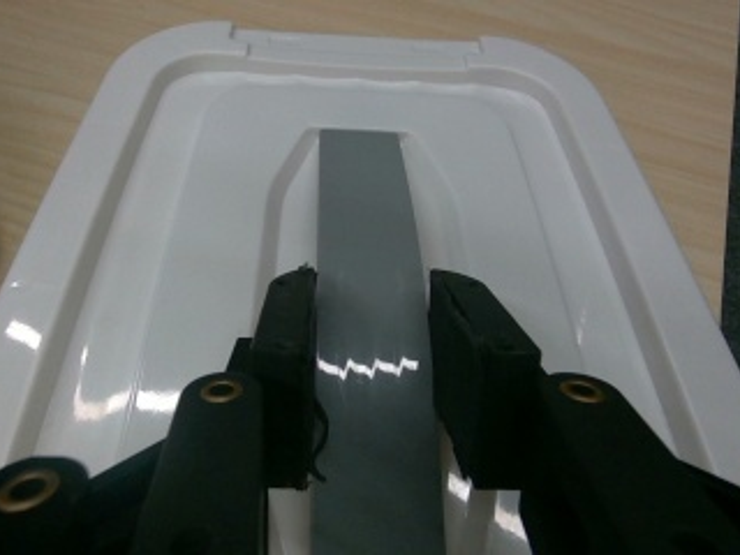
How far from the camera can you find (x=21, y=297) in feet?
0.41

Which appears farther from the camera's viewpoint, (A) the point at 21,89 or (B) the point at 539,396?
(A) the point at 21,89

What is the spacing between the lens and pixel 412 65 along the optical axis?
20.2 cm

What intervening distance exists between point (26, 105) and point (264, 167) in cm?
14.0

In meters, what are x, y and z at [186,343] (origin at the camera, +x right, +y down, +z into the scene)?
(-0.048, 0.017, 0.129)

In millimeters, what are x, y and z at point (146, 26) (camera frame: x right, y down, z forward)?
(-114, -128, 247)

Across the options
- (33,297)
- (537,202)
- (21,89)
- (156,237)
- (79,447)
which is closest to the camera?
(79,447)

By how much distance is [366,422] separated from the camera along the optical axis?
0.09 metres

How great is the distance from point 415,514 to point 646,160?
0.650ft

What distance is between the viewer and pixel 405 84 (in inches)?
8.05

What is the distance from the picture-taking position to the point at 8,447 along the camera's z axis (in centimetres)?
9.8

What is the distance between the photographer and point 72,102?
0.23 metres

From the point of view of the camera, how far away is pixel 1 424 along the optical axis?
101mm

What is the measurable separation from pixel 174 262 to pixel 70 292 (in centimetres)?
3.3

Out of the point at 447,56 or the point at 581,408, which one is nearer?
the point at 581,408

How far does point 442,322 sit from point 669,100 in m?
0.21

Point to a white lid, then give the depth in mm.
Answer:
(128, 257), 154 mm

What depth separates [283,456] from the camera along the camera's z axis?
7.4 centimetres
